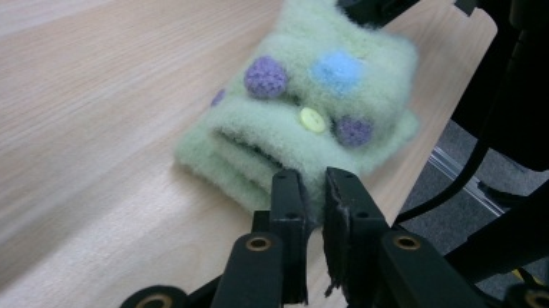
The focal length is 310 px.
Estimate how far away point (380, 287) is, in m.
0.068
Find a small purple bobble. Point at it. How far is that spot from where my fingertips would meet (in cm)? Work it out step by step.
Where the fingertips would meet: at (316, 189), depth ~ 11.2 cm
Small purple bobble: at (265, 78), depth ~ 9.8 cm
Forward = object depth - fingertip depth = 9.8 - 11.2 = -1.4 cm
Right of the fingertips ~ -1.7 cm
Down from the fingertips ~ -3.6 cm
Straight-line distance = sqrt(forward**2 + right**2 + down**2) = sqrt((-1.4)**2 + (-1.7)**2 + (-3.6)**2) = 4.2 cm
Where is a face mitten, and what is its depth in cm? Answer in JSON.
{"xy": [307, 113], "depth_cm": 10.2}
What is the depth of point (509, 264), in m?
0.376
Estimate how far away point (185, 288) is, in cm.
11.1
